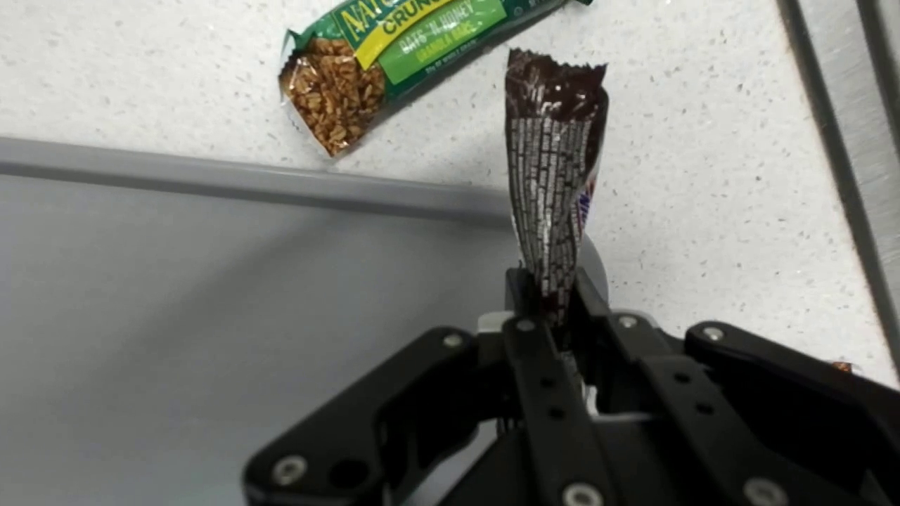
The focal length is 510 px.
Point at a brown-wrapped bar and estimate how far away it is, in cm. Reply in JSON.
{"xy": [553, 161], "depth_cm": 13.7}
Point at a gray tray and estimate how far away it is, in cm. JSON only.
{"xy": [176, 337], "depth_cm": 27.1}
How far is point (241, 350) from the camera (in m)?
0.273
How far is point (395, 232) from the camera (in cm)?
25.1
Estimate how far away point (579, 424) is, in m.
0.085
